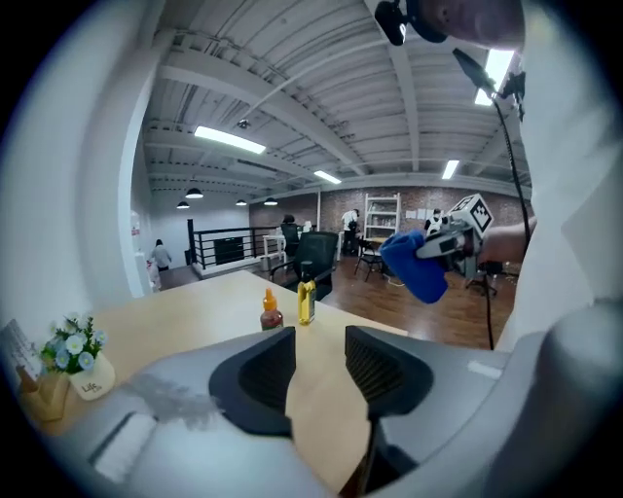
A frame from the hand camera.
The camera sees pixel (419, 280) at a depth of 21.6 centimeters.
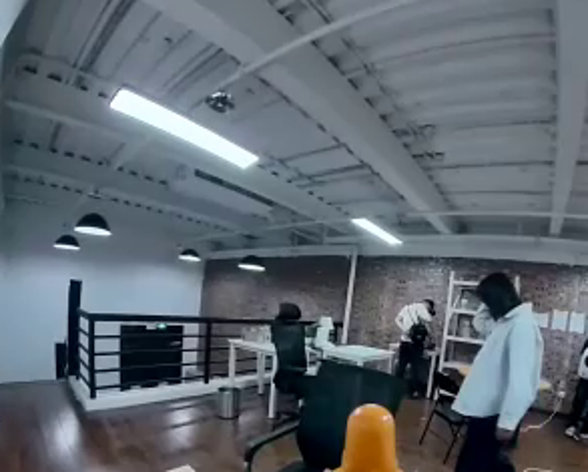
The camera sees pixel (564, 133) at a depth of 165.6 centimeters.
